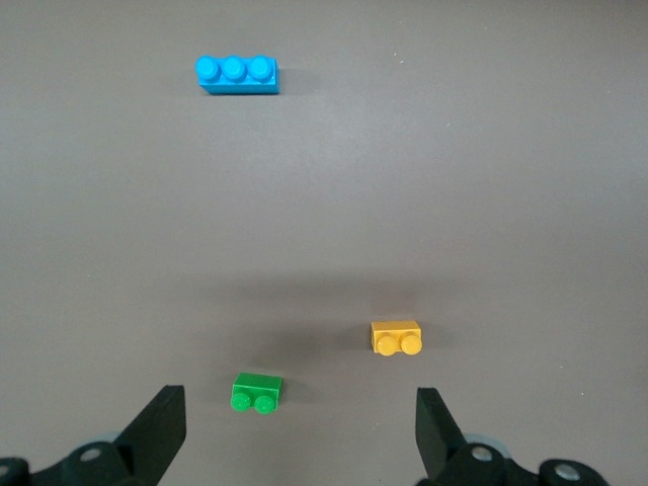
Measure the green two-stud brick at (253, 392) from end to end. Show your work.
Physical size ~ 6.4 cm
Edge pixels: (232, 390), (279, 396)
Apparent size = sqrt((279 - 232)**2 + (396 - 390)**2) = 47 px
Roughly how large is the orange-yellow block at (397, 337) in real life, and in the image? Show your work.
Physical size ~ 6.3 cm
Edge pixels: (371, 339), (420, 337)
Apparent size = sqrt((420 - 371)**2 + (339 - 337)**2) = 49 px
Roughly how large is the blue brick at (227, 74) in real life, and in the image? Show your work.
Physical size ~ 9.6 cm
Edge pixels: (197, 74), (278, 74)
Apparent size = 278 - 197 = 81 px
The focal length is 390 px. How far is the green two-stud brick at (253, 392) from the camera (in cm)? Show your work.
Depth = focal length * physical size / apparent size = 390 * 6.4 / 47 = 53.1 cm
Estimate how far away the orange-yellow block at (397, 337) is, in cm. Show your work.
Depth = focal length * physical size / apparent size = 390 * 6.3 / 49 = 50.1 cm
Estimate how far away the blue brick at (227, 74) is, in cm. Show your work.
Depth = focal length * physical size / apparent size = 390 * 9.6 / 81 = 46.2 cm
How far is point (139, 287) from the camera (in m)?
0.55
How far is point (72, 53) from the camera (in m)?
0.51
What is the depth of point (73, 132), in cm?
51.9
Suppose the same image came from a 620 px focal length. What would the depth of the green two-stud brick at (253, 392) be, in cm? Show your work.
Depth = focal length * physical size / apparent size = 620 * 6.4 / 47 = 84.4 cm
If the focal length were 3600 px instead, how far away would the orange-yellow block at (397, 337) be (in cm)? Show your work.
Depth = focal length * physical size / apparent size = 3600 * 6.3 / 49 = 462.9 cm
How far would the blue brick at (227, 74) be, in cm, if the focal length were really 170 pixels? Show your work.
Depth = focal length * physical size / apparent size = 170 * 9.6 / 81 = 20.1 cm
